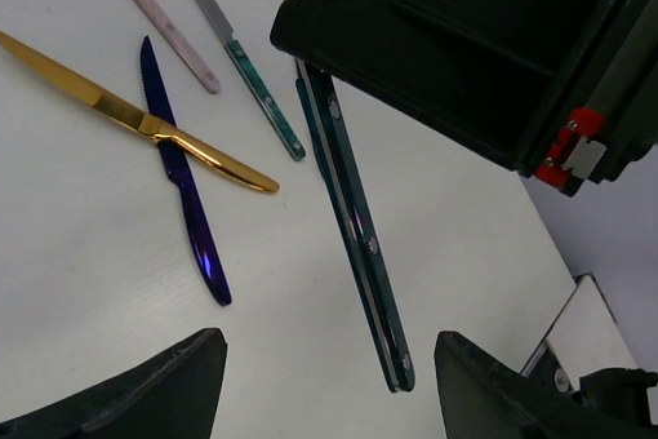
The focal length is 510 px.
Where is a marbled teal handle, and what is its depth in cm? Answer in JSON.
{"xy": [234, 49], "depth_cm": 42.4}
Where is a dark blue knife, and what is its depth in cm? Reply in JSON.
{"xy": [174, 159], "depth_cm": 36.6}
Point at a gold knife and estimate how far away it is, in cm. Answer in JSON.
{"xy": [151, 127], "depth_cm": 35.5}
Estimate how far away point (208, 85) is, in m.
0.401
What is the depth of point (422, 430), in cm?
45.6
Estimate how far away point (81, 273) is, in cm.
31.0
